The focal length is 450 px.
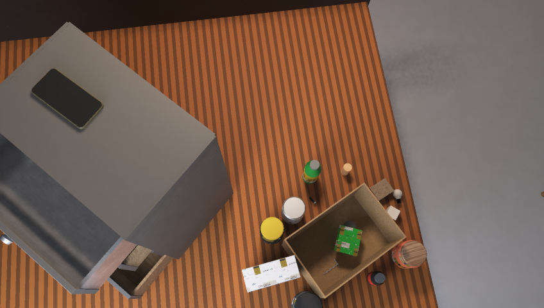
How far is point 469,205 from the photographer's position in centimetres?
226.7

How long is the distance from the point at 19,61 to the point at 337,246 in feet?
4.323

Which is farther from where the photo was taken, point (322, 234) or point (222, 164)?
point (322, 234)

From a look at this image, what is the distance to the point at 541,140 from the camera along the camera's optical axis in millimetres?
2374

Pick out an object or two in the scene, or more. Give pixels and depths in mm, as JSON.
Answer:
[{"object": "box", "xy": [382, 189], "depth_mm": 1496}, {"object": "bottle", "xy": [376, 278], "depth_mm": 1358}, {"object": "block", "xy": [393, 212], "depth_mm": 1471}]

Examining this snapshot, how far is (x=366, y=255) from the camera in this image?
4.797 ft

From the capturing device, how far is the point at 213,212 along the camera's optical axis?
1430 mm

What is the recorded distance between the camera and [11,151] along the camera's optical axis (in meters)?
1.083

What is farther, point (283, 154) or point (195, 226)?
point (283, 154)

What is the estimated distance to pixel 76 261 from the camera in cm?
101.1

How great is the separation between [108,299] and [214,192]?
1.694 feet

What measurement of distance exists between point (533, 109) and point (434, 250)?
3.190 ft

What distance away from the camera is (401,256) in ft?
4.487

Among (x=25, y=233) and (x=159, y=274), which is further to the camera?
(x=159, y=274)

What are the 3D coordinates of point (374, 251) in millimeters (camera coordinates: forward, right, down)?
(1466, 337, 318)

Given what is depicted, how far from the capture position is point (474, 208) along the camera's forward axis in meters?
2.261

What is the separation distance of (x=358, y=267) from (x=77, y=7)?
4.190ft

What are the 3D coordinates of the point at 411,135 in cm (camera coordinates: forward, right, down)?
(237.0, 73.8, -9.7)
